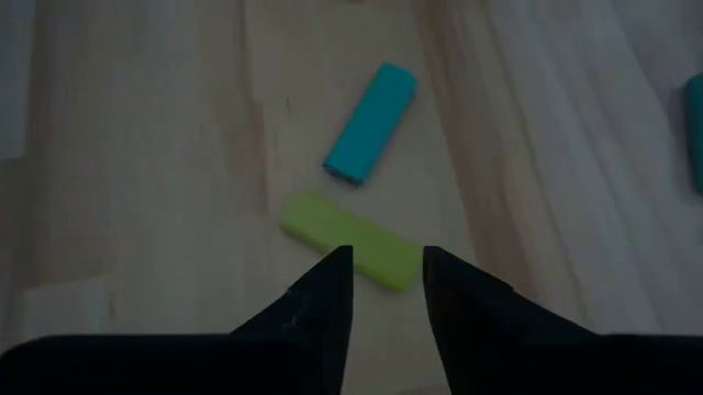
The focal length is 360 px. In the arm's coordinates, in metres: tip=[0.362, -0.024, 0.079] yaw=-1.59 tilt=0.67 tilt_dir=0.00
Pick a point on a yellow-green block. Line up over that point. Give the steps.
Yellow-green block: at (380, 251)
Where the gripper would land: (376, 281)
Gap right in the picture ≈ 0.003 m
Gap up in the picture ≈ 0.015 m
Picture right, in the arm's axes = (cos(yaw), sin(yaw)) = (cos(-1.59), sin(-1.59)) = (-0.019, -1.000)
Picture up, in the arm's axes = (-sin(yaw), cos(yaw)) = (1.000, -0.019)
Move = gap right * picture right + gap up * picture up = 0.003 * (-0.019, -1.000) + 0.015 * (1.000, -0.019) = (0.015, -0.003) m
New position = tip + move = (0.362, -0.024) + (0.015, -0.003) = (0.377, -0.027) m
Distance to move = sqrt(0.015^2 + (-0.003)^2) = 0.015 m
Lined up before the move (within 0.02 m)? 0.015 < 0.02, so yes
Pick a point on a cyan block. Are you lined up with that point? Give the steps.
Cyan block: at (371, 138)
Where the gripper would land: (376, 281)
Gap right in the picture ≈ -0.002 m
Gap up in the picture ≈ 0.079 m
Picture right, in the arm's axes = (cos(yaw), sin(yaw)) = (cos(-1.59), sin(-1.59)) = (-0.019, -1.000)
Picture up, in the arm's axes = (-sin(yaw), cos(yaw)) = (1.000, -0.019)
Move = gap right * picture right + gap up * picture up = -0.002 * (-0.019, -1.000) + 0.079 * (1.000, -0.019) = (0.079, 0.000) m
New position = tip + move = (0.362, -0.024) + (0.079, 0.000) = (0.441, -0.024) m
Distance to move = sqrt(0.079^2 + 0.000^2) = 0.079 m
Lined up (within 0.02 m)? 0.079 >= 0.02, so no
